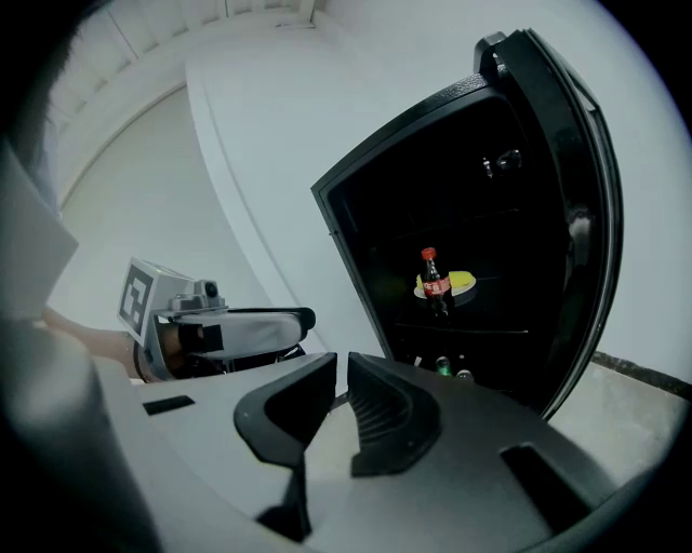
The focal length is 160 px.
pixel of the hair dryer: no hair dryer visible
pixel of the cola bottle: (x=434, y=283)
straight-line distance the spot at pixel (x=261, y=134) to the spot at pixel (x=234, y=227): 0.463m
